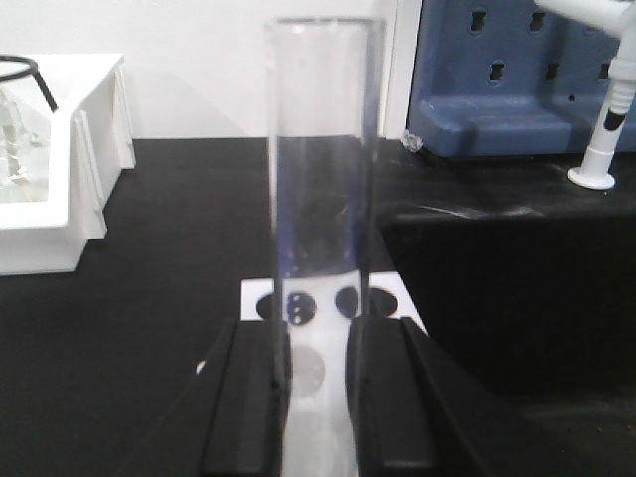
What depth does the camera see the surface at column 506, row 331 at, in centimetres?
52.6 centimetres

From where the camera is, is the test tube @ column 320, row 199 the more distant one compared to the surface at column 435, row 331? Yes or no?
no

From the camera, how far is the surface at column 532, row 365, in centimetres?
55.6 centimetres

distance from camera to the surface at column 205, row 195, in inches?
18.8 inches

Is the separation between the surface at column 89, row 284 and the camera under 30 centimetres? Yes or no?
no

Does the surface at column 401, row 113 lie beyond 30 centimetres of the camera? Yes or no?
yes

